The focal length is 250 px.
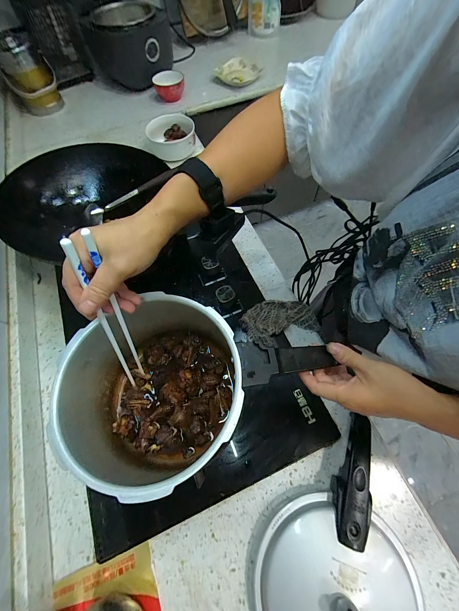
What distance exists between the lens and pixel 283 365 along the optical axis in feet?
0.98

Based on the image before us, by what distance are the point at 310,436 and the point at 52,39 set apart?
145.1 cm

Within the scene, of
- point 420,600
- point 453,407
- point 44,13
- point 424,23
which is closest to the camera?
point 424,23

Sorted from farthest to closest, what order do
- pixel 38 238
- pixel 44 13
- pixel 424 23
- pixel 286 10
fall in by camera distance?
pixel 286 10 → pixel 44 13 → pixel 38 238 → pixel 424 23

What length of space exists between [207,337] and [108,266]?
0.23 meters

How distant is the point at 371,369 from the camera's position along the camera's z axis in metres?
0.27

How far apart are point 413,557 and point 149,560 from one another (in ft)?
1.29

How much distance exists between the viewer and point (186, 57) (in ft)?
3.66

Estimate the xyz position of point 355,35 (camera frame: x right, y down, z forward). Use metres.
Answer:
(0.109, -0.235, 0.215)

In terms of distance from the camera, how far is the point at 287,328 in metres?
0.53

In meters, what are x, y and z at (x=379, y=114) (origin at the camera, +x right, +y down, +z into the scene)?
(0.137, -0.175, 0.226)

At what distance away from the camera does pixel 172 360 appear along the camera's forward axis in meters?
0.42

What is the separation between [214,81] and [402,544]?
1.45 metres

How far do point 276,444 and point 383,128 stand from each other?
1.522ft

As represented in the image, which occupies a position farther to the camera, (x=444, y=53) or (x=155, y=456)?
(x=155, y=456)

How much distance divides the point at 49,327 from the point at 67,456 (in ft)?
1.27

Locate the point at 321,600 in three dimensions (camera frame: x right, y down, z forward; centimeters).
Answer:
(11.8, 37.8, 31.7)

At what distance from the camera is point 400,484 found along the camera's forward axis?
0.40 metres

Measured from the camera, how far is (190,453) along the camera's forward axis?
35.9cm

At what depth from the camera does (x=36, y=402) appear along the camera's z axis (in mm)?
475

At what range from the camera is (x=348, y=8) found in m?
1.29

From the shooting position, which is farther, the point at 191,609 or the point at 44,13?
the point at 44,13

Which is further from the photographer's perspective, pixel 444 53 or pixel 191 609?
pixel 191 609
